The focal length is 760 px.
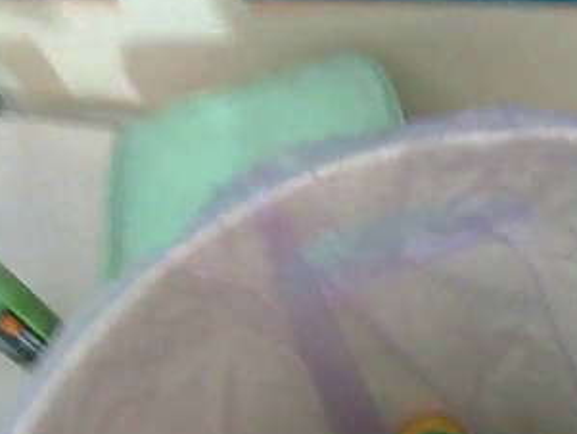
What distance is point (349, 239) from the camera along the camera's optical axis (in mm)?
249

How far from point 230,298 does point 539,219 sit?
4.02 inches

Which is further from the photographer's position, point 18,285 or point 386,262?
point 18,285

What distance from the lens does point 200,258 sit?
0.23m

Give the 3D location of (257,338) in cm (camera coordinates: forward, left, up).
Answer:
(26.6, 1.1, -4.3)

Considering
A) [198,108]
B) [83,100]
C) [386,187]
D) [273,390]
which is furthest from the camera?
[83,100]

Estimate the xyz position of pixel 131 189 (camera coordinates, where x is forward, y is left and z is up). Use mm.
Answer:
(560, 116, 20)

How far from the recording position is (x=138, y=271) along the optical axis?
0.23m

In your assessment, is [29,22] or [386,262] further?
[29,22]

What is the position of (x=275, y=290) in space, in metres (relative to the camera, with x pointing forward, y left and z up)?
(0.255, 0.005, -0.025)

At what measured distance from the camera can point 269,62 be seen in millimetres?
648

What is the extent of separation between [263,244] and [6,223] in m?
0.54

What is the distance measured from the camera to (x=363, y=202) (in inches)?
9.37

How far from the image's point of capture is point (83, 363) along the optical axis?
0.22 metres

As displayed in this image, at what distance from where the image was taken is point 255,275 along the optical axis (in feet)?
0.80

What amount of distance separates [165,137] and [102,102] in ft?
0.83

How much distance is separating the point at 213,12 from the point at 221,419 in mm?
428

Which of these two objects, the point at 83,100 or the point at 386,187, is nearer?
the point at 386,187

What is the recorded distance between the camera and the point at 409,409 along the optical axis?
1.122 feet

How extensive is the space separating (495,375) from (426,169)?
0.13 meters

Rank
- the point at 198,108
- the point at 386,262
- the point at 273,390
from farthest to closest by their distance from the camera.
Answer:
the point at 198,108, the point at 273,390, the point at 386,262

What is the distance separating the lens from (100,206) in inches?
27.20

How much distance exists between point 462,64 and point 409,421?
0.31m
